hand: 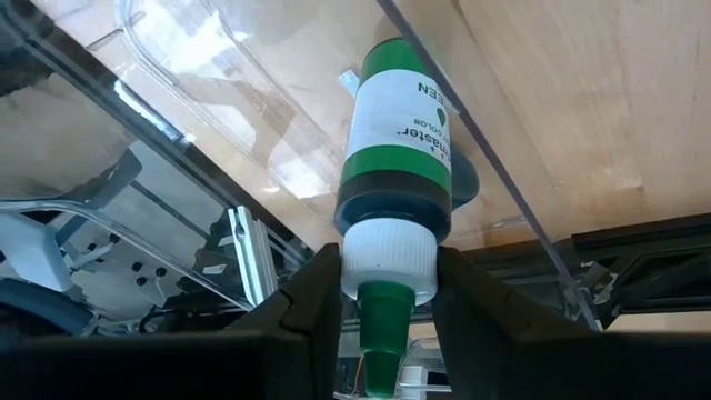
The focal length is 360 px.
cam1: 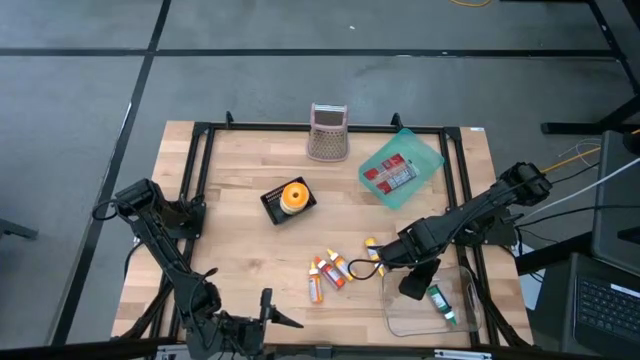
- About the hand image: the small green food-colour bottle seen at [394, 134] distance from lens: 10.7 cm.
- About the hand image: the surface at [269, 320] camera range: 6.2 cm.
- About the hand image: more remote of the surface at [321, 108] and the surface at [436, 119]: The surface at [321, 108].
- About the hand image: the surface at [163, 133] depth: 24.1 cm.
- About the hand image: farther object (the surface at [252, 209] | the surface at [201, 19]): The surface at [252, 209].
